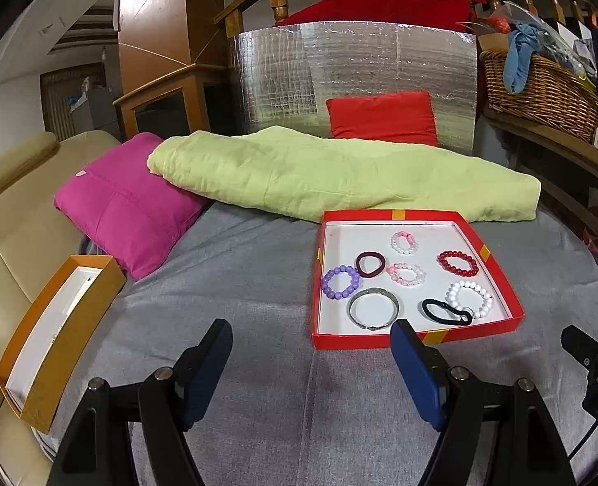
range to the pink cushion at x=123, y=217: 16.7 inches
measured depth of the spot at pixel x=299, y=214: 19.0 inches
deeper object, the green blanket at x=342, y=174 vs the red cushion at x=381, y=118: the red cushion
